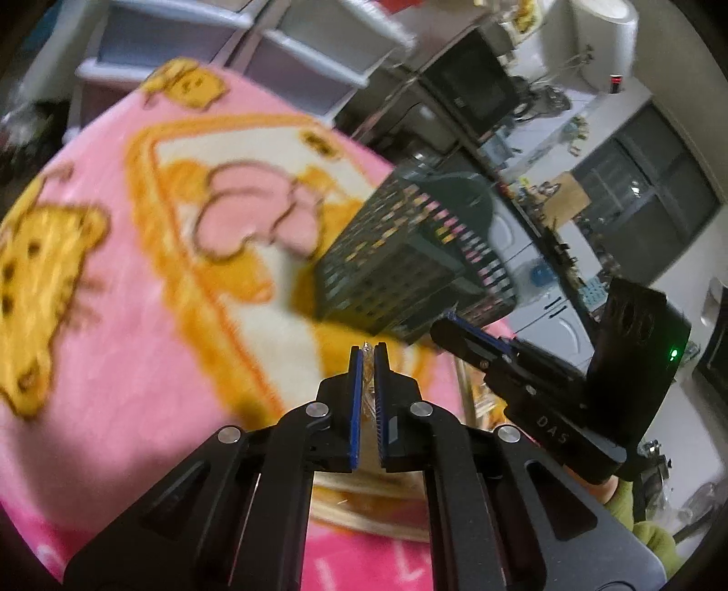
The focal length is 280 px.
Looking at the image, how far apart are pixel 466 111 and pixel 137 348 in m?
1.04

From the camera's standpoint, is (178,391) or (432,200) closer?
(178,391)

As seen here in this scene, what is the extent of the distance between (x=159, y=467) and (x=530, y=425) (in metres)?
0.19

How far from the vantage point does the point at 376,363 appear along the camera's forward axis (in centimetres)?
10.6

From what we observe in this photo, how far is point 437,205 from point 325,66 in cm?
52.2

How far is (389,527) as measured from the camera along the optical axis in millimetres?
152

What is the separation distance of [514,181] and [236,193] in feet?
7.42

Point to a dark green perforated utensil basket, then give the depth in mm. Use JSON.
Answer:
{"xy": [409, 254], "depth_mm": 186}

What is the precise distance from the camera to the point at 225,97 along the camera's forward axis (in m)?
0.34

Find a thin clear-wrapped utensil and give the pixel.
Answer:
(367,390)

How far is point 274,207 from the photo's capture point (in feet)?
0.90

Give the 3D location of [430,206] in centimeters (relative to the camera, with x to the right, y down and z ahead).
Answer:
(6.1, -7.7, 24.3)

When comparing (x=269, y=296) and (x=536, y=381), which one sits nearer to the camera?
(x=536, y=381)

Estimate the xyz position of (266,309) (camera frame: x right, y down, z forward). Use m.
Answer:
(-0.073, 0.015, 0.204)

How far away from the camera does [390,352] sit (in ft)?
0.88

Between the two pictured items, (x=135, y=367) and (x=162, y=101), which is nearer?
(x=135, y=367)

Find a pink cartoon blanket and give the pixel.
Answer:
(113,282)

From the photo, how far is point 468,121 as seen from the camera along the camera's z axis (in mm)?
811

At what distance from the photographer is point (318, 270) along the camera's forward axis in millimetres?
262

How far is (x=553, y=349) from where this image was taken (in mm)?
1440
